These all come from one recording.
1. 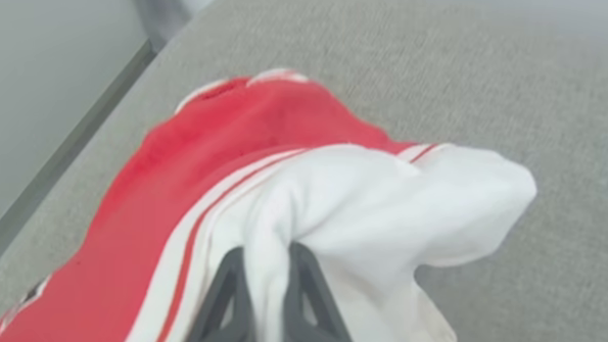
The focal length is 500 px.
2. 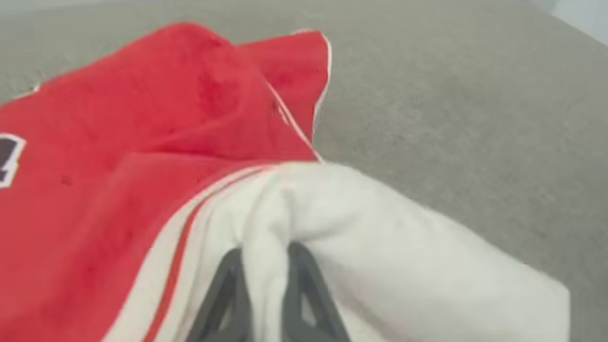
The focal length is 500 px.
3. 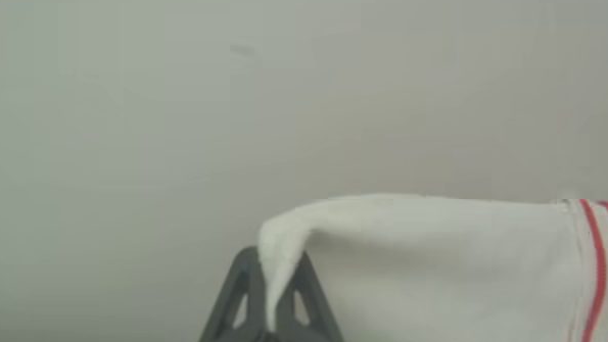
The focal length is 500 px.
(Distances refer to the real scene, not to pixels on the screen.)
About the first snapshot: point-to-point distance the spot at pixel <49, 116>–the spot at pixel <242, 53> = 329 mm
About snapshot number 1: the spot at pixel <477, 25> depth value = 329 mm
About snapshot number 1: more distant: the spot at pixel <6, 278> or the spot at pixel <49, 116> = the spot at pixel <49, 116>
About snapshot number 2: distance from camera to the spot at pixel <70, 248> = 121 mm
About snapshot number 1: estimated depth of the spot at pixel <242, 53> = 319 mm
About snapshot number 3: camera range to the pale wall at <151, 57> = 328 mm
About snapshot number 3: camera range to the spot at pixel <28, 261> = 395 mm
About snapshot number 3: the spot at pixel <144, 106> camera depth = 341 mm
